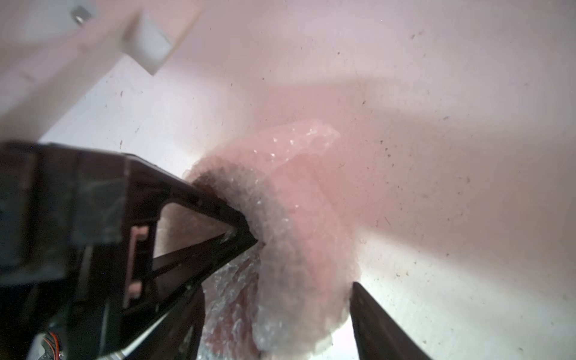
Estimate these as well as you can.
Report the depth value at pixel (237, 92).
Roughly 20.8 cm.
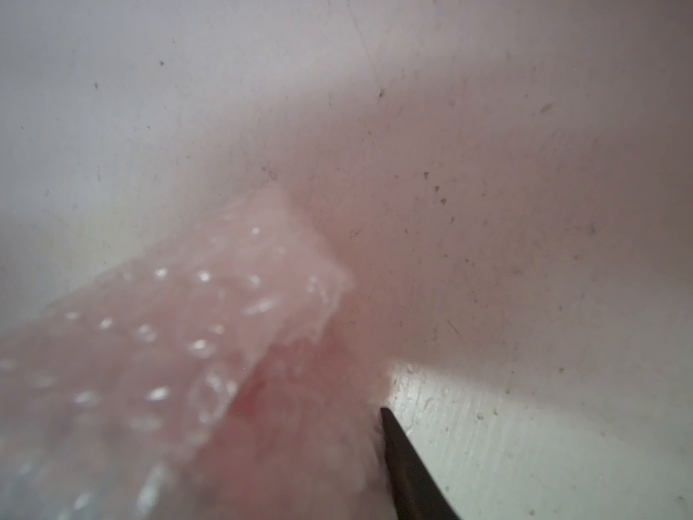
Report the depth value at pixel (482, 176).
Roughly 11.3 cm.
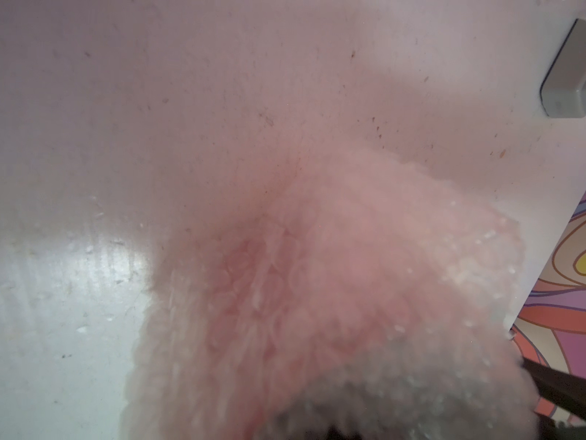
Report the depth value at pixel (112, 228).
Roughly 10.0 cm.
